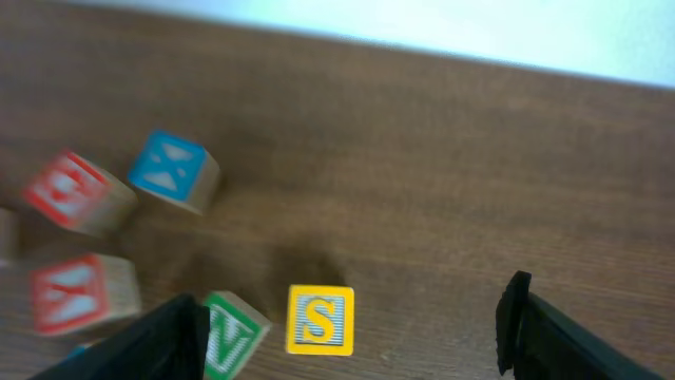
Without any mirroring error, which side of the gripper does the red-lettered cube near (85, 289) show up on in the camera image, right or left?
Left
Reading the picture as a north-up map, is the red-lettered cube near (85, 289) further north than the blue-printed cube near (176, 170)?
No
If I poke the red-lettered cube near (85, 289) on its right side, will it slide toward the centre of the photo?
No
Starting at the middle of the photo, does the path to the blue-printed cube near (176, 170) head away from or towards the right border?
Away from
